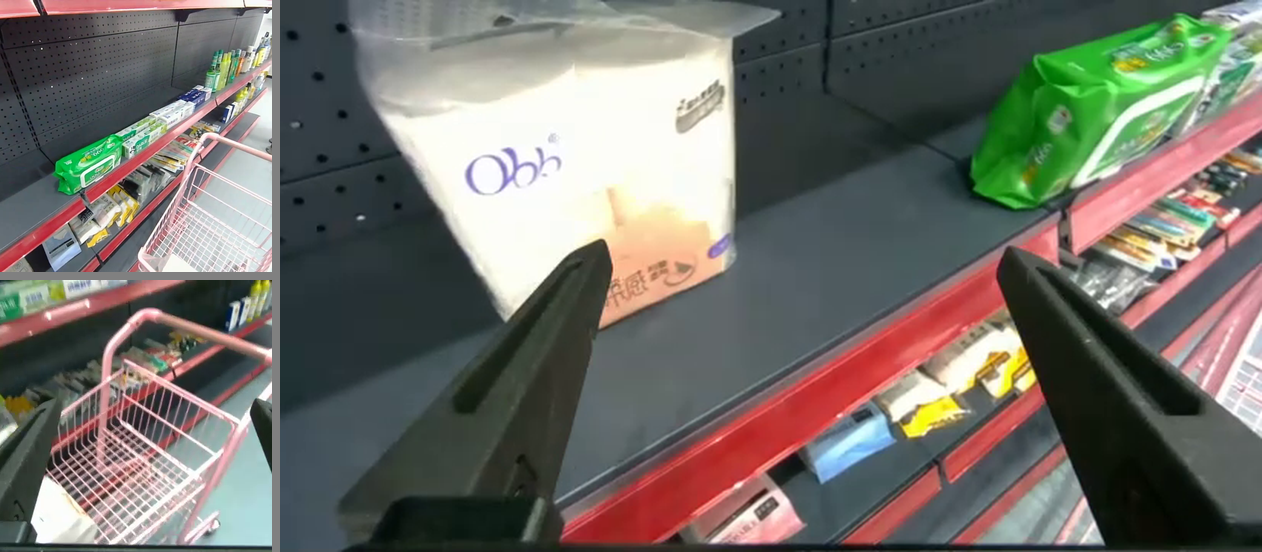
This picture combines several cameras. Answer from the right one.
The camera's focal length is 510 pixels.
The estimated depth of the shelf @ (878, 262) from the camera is 368 mm.
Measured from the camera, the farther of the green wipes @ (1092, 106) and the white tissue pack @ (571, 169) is the green wipes.
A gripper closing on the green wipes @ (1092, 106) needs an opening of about 106 mm.
